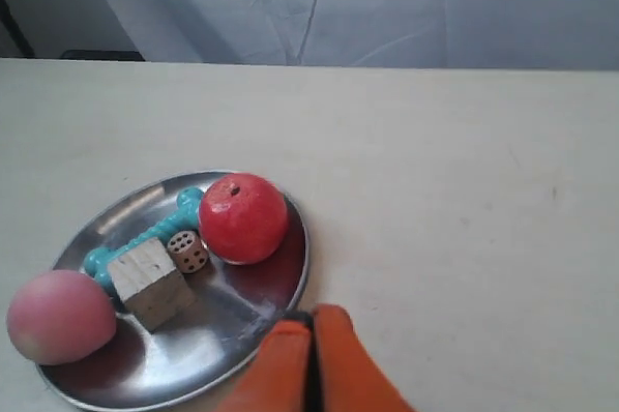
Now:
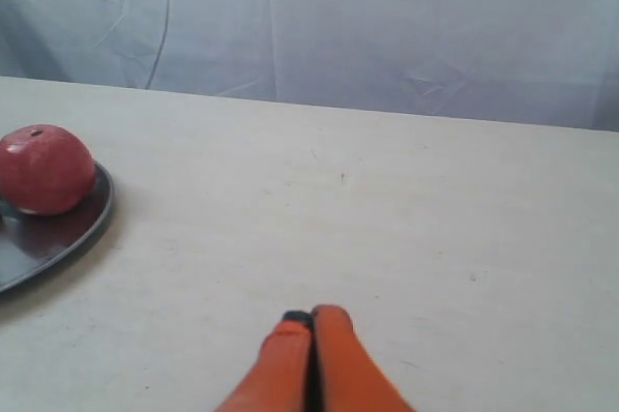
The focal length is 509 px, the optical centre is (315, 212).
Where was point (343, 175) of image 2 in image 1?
[553, 189]
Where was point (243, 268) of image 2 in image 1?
[455, 337]
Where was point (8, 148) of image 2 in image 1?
[213, 208]
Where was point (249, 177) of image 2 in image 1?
[441, 197]
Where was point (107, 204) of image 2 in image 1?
[305, 256]
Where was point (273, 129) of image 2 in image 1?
[457, 117]
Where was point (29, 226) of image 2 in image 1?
[237, 273]
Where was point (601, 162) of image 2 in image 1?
out of view
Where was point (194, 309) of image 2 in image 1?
[412, 393]
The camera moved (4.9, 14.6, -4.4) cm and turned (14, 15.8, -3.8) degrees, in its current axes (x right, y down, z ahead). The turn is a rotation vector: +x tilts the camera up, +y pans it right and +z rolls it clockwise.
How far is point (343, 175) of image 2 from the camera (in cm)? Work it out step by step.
Match in image 1: (553, 189)
Lens distortion: small
Without the rotation = (553, 189) rotated by (-14, -15.8, 3.8) degrees = (398, 323)
Shift in y = 323 - 175 = 148 px
Pixels from centre = 323 - 212 = 111 px
Depth = (focal length · move down - pixels from centre · move ahead) / shift = (509 · 14.6 - 111 · (-4.4)) / 148 = (7431.4 - (-488.4)) / 148 = 7919.8 / 148 = 53.5 cm
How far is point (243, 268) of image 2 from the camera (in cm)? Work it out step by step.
Match in image 1: (455, 337)
Lens distortion: small
Without the rotation = (455, 337) rotated by (-14, -15.8, 3.8) degrees = (304, 479)
Shift in y = 479 - 268 = 211 px
Pixels from centre = 479 - 212 = 267 px
Depth = (focal length · move down - pixels from centre · move ahead) / shift = (509 · 14.6 - 267 · (-4.4)) / 211 = (7431.4 - (-1174.8)) / 211 = 8606.2 / 211 = 40.8 cm
